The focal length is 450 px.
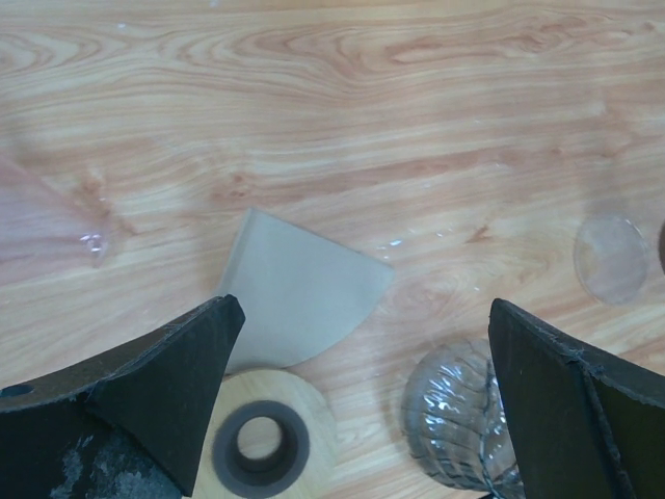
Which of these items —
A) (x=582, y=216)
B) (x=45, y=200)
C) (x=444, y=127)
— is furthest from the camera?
(x=582, y=216)

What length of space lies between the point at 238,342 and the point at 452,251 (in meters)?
0.18

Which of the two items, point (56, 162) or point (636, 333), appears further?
point (636, 333)

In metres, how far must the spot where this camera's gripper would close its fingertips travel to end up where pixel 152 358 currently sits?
0.07

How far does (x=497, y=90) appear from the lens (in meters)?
0.38

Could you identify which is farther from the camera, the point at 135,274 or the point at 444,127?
the point at 444,127

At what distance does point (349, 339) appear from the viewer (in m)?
0.33

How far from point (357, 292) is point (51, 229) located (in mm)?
205

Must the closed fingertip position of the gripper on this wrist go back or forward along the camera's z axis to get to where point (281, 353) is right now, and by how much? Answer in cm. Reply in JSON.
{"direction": "forward", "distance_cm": 17.0}

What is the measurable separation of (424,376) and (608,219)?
0.24 m

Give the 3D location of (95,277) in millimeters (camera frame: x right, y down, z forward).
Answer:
(-152, 18, 298)

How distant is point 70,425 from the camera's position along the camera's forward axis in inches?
2.68

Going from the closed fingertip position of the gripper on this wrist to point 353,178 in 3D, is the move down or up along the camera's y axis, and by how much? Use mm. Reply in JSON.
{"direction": "up", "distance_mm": 73}

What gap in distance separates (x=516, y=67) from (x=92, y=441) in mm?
417

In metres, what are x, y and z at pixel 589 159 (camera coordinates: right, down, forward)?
(0.236, -0.082, 0.395)

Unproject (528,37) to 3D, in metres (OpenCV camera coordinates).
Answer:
(0.176, -0.190, 0.391)

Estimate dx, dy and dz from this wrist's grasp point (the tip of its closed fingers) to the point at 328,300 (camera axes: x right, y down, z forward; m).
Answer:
(-0.011, 0.019, 0.180)

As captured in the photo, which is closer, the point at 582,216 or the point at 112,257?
the point at 112,257

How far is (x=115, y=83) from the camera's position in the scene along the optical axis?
0.31 m

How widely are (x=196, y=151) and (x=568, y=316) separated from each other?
0.33 meters

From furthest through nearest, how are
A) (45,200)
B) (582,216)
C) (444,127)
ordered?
(582,216), (444,127), (45,200)

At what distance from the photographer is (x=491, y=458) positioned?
244 millimetres

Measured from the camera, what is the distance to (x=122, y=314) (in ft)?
0.98

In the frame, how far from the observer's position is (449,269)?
354mm

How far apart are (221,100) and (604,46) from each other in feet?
1.18

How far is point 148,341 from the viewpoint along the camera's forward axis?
0.10 metres

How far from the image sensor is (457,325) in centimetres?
35.2
